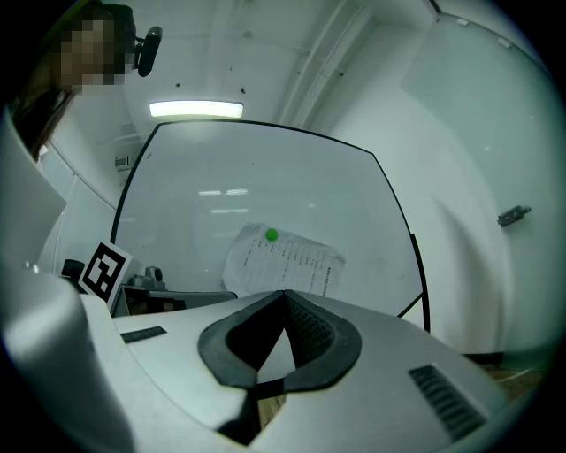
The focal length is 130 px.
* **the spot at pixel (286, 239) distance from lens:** 0.35 metres
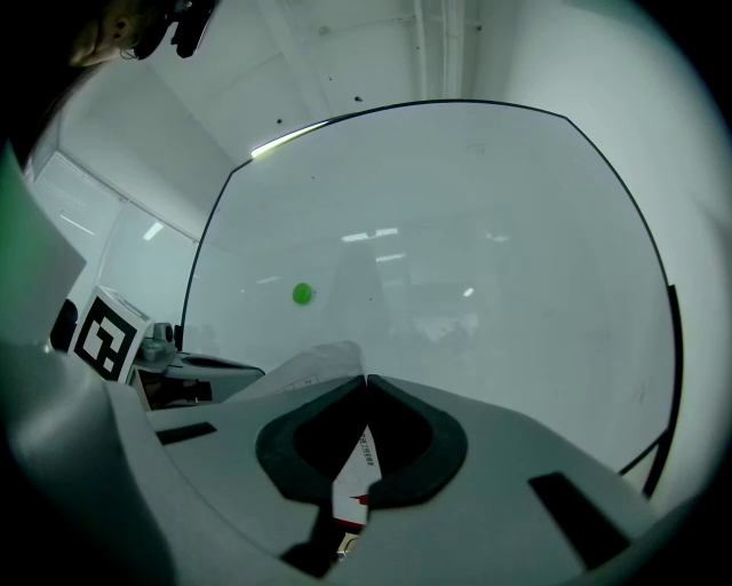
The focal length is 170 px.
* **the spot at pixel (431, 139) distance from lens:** 0.26 metres
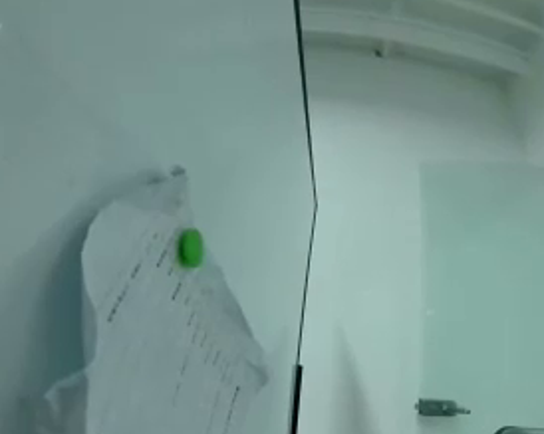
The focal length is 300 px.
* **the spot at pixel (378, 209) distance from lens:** 1.53 metres
